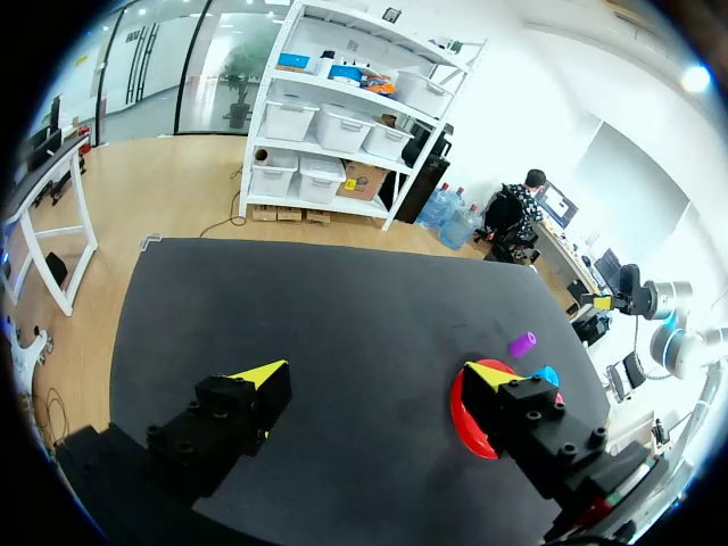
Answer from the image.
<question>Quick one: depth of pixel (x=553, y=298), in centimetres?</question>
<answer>76.2</answer>
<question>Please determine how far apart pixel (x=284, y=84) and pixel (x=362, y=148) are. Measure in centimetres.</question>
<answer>75.8</answer>
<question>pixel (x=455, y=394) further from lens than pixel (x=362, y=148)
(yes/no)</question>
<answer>No.</answer>
